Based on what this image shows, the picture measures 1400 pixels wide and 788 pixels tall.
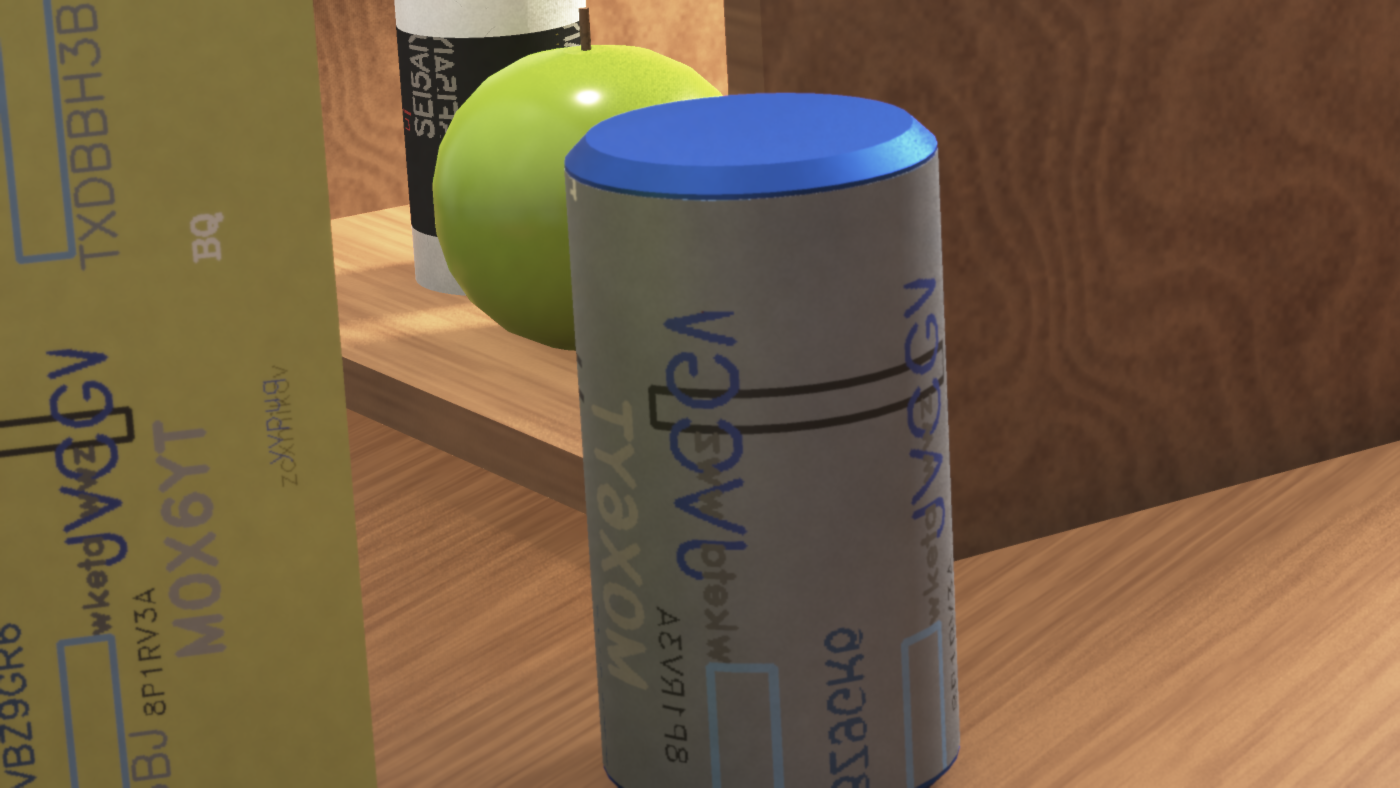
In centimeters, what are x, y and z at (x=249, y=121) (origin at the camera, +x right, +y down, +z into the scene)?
(-7.0, -4.2, 61.3)

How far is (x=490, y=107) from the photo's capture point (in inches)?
37.04

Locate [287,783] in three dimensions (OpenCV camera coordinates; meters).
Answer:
(-0.067, 0.064, 0.644)

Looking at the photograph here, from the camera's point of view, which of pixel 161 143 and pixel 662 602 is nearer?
pixel 161 143

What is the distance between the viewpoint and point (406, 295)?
102.8cm

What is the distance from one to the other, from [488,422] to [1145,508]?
0.512 ft

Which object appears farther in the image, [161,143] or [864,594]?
[864,594]

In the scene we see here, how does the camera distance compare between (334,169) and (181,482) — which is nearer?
(181,482)

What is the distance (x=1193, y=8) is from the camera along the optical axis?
0.845 meters

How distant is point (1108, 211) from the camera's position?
2.767ft

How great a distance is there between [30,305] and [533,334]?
0.343 metres

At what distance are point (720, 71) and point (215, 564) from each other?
565 mm

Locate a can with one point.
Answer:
(766,443)

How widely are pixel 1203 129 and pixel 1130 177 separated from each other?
2.2cm

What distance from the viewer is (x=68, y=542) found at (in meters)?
0.624

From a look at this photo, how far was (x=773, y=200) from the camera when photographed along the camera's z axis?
0.666 meters

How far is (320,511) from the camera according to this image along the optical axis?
63.3 centimetres

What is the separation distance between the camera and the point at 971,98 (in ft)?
2.680
